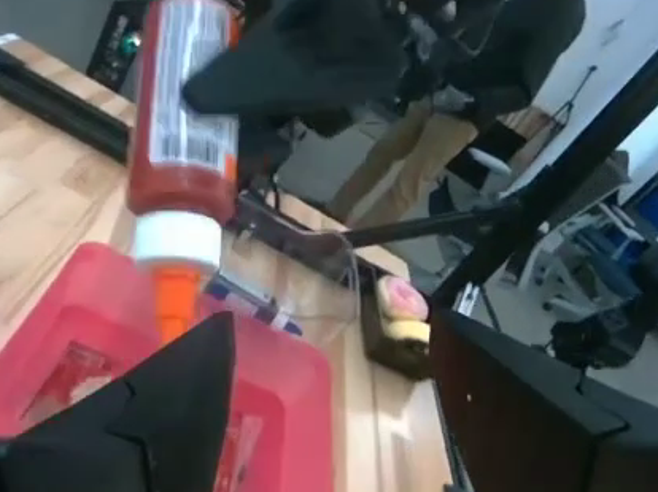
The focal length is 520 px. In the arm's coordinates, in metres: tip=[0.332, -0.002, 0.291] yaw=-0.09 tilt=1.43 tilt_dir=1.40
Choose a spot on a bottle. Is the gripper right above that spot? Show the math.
Bottle: pixel (185, 126)
Going straight down, the gripper lands: below the image
Offset right in the image ≈ -0.050 m
Offset up in the image ≈ 0.066 m
Image right, in the arm's axes = (cos(yaw), sin(yaw)) = (cos(-0.09), sin(-0.09)) = (0.996, -0.090)
Image up, in the arm's axes = (-sin(yaw), cos(yaw)) = (0.090, 0.996)
Move = offset right × image right + offset up × image up = -0.050 × (0.996, -0.090) + 0.066 × (0.090, 0.996) = (-0.044, 0.070) m
Goal = tip + move = (0.332, -0.002) + (-0.044, 0.070) = (0.288, 0.068) m
Length of the move = √((-0.044)² + 0.070²) = 0.083 m
Lined up (within 0.02 m)? 0.083 ≥ 0.02, so no
